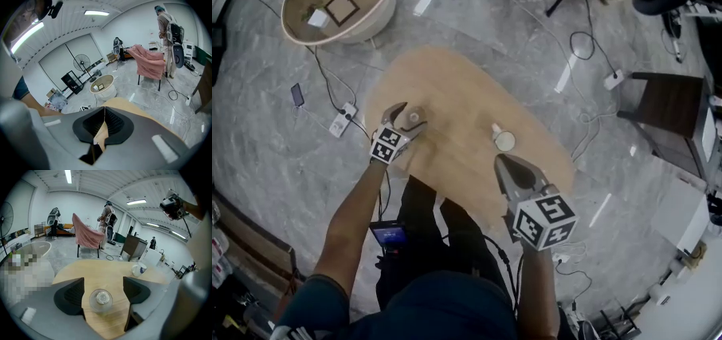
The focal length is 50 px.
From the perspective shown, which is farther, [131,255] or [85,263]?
[131,255]

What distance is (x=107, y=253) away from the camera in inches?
64.40

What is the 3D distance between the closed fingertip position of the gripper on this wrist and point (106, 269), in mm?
227

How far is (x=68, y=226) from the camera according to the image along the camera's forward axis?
7.308ft

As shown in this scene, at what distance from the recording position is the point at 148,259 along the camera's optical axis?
2.12 m

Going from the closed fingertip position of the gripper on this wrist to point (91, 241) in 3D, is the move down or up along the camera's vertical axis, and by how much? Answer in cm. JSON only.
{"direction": "up", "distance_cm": 32.3}

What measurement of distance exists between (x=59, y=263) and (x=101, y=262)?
896mm

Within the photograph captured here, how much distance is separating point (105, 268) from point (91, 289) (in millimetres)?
171

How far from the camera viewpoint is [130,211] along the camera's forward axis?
3.03 metres

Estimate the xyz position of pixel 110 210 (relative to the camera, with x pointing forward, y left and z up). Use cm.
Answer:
(111.8, -14.4, 123.0)

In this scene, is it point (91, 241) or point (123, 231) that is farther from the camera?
point (123, 231)

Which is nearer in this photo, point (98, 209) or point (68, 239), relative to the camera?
point (68, 239)

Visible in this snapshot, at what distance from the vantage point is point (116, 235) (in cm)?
388.0

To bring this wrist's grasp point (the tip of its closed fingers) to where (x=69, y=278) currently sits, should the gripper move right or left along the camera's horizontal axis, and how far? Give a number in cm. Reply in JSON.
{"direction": "left", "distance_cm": 18.8}

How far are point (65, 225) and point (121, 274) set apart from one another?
11.678ft

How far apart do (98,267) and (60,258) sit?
1050 millimetres

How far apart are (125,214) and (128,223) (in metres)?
0.99

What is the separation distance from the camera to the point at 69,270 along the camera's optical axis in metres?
0.24

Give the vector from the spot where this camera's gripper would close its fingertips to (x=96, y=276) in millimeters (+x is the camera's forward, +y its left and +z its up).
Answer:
(152, 60, -67)

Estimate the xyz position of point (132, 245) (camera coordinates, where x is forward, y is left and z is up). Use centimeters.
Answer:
(133.2, -79.4, 27.3)

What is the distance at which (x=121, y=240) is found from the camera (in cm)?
386.9

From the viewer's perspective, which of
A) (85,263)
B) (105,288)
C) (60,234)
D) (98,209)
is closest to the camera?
(105,288)

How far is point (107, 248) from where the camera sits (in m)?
2.04

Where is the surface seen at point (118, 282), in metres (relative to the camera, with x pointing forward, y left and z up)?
(0.261, -0.077, -0.157)

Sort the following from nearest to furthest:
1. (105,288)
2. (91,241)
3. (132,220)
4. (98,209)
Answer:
(105,288)
(91,241)
(98,209)
(132,220)

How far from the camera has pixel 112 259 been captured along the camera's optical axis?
1.36m

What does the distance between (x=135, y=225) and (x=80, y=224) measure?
19.637ft
